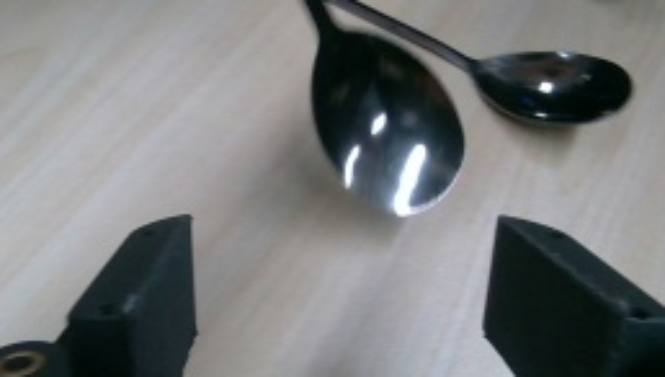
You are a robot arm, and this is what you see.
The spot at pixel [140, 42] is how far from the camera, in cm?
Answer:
around 18.6 cm
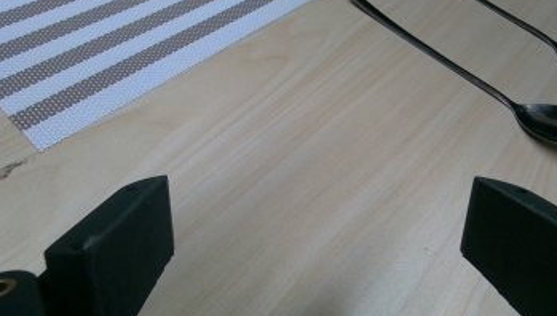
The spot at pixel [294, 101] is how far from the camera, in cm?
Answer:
around 19.3 cm
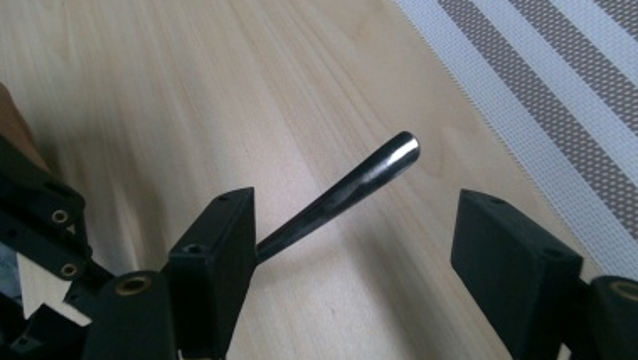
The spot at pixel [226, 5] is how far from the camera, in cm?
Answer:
around 21.5 cm
